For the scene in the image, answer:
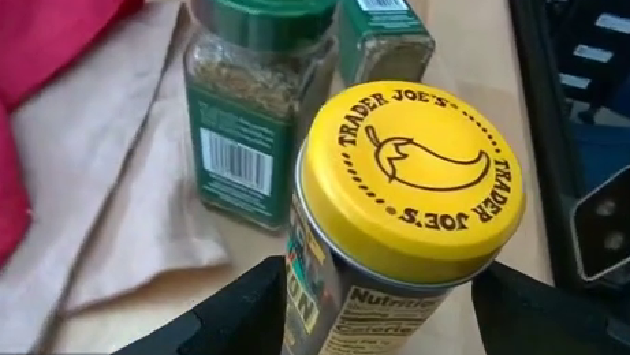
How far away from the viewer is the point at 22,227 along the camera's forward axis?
177 millimetres

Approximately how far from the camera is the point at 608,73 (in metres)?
0.567

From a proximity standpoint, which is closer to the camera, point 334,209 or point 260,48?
point 334,209

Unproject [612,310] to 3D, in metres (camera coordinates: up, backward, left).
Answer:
(-0.058, -0.183, -0.130)

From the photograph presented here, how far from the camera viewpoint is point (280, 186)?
6.73 inches

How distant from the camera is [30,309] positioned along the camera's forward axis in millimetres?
160

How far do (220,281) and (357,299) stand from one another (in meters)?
0.102

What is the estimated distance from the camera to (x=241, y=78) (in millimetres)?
140

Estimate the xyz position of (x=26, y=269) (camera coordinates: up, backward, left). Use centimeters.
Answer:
(-3.5, -16.9, 11.0)

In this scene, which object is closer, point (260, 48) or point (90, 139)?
point (260, 48)

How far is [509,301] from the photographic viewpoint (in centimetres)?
8.3

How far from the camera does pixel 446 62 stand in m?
0.309

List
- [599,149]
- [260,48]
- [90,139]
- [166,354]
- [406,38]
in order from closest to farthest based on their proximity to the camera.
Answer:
1. [166,354]
2. [260,48]
3. [90,139]
4. [406,38]
5. [599,149]

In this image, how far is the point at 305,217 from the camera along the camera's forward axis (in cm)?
9.2

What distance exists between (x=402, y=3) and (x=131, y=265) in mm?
204

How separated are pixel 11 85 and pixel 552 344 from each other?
250 mm

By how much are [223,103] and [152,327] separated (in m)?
0.090

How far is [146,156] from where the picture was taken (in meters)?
0.215

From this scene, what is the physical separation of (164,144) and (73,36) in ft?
0.266

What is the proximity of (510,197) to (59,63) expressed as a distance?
23.1 centimetres

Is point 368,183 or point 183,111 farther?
point 183,111

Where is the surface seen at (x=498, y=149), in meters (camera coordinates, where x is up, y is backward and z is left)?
(0.006, -0.094, -0.040)

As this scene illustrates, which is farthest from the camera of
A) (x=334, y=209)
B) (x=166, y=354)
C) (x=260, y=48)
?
(x=260, y=48)
